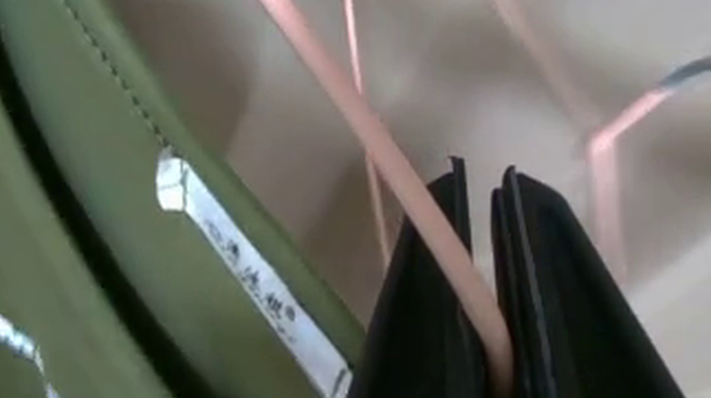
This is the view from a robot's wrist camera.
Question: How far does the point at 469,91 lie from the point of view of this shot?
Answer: 51.8 cm

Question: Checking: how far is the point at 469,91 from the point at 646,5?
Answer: 13.7 cm

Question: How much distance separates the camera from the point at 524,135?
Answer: 54.5 cm

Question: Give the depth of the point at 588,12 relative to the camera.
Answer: 44.0 cm

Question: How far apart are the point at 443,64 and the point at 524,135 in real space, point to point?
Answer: 9.3 cm

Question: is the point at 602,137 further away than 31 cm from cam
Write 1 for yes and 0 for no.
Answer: 1

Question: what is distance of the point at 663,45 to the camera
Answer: 45.3 cm

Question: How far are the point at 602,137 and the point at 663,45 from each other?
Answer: 8.8 cm

